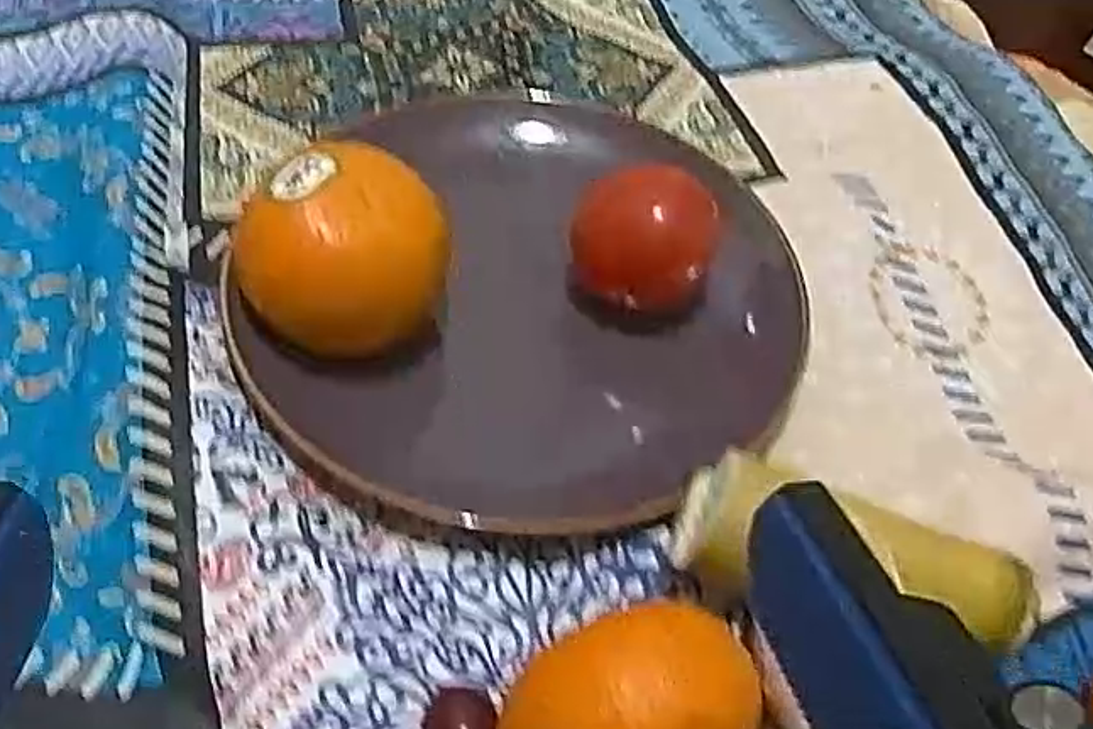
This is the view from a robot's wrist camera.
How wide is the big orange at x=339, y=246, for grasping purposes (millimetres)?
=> 66
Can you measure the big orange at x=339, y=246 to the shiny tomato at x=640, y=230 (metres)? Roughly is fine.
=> 0.10
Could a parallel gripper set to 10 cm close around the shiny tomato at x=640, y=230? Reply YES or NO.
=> YES
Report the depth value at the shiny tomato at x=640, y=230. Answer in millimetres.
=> 329
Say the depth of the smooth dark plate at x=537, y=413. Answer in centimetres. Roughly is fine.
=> 32
